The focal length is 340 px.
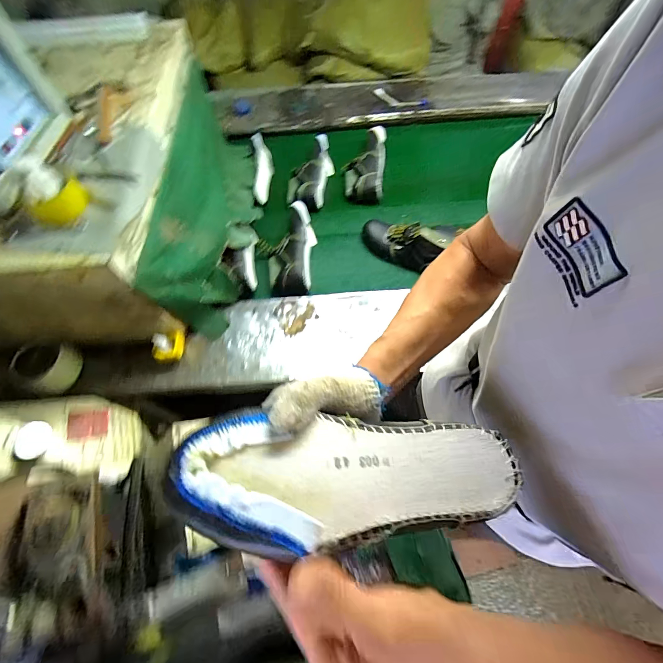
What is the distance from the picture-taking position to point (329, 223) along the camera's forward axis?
1102 mm

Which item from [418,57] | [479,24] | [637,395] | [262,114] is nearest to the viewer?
[637,395]

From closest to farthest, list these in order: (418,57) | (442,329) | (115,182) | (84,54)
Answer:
(442,329) < (115,182) < (84,54) < (418,57)

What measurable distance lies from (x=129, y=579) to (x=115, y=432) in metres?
0.314

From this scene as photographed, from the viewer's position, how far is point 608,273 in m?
0.211

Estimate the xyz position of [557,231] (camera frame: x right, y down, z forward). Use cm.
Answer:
(15.7, -7.0, 23.9)

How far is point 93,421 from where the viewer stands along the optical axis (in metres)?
0.789

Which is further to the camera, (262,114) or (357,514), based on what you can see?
(262,114)

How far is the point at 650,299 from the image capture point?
19.4 cm

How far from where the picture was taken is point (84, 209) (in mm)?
601

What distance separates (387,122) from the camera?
118.7 centimetres

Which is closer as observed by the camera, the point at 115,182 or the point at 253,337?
the point at 115,182

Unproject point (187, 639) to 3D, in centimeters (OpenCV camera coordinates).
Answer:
(-15.1, 31.7, 36.8)

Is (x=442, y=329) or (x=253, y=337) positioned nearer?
(x=442, y=329)

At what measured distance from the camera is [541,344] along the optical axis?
279mm

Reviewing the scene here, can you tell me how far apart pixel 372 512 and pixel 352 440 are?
5.0 centimetres

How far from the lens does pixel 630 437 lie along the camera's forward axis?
8.98 inches

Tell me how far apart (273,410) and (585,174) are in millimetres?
266

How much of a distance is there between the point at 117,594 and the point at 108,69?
4.090ft

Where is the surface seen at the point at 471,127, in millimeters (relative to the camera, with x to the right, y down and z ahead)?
(513, -756, 1223)

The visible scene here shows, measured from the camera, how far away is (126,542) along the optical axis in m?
0.661

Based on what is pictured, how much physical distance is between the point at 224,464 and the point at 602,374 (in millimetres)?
264

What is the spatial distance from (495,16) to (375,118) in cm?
125.6
